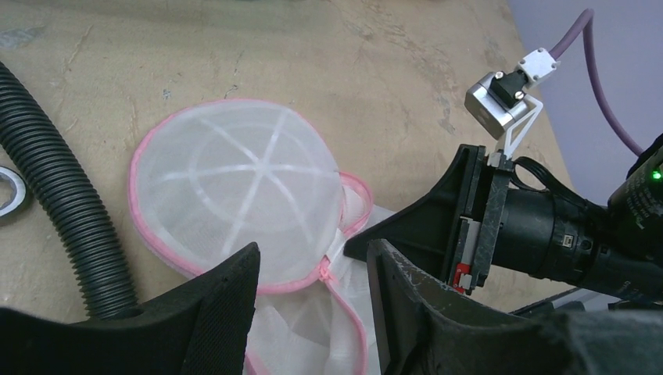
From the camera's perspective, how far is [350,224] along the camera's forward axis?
26.9 centimetres

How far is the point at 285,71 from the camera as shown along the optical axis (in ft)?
1.045

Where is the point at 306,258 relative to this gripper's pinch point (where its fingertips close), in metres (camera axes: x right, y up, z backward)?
(-0.013, -0.022, -0.084)

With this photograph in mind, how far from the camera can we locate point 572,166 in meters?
0.650

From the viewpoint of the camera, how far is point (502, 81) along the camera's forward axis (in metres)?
0.228

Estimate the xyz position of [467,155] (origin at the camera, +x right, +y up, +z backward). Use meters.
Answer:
(0.087, 0.024, -0.222)

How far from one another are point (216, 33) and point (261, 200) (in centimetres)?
16.2

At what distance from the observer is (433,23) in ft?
1.689

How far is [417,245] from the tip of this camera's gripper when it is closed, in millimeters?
101

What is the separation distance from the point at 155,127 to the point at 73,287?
0.361 ft

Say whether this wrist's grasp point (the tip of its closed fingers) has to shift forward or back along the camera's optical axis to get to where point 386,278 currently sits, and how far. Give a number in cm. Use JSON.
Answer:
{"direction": "back", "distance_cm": 3.5}

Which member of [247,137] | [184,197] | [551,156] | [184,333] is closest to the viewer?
[184,333]

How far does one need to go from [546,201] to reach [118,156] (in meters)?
0.281

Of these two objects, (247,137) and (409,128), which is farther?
(409,128)

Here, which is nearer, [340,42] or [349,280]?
[349,280]

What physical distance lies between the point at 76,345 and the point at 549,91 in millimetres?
828

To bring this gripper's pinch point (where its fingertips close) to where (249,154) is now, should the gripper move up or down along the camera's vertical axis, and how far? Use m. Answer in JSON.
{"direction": "up", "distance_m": 0.051}

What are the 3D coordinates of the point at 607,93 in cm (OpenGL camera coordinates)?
(49.9, 18.0, -61.2)

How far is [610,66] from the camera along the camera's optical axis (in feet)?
1.997

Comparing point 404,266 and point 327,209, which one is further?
point 327,209

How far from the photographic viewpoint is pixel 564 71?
66.6 cm

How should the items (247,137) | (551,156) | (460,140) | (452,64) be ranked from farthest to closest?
1. (551,156)
2. (452,64)
3. (460,140)
4. (247,137)

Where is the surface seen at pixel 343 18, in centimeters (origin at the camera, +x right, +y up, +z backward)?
(0.8, 20.2, -39.2)

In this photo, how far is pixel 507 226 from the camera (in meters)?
0.213

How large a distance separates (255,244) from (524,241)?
167mm

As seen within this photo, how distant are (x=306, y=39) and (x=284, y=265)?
24.1 cm

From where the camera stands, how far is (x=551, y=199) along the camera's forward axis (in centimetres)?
21.9
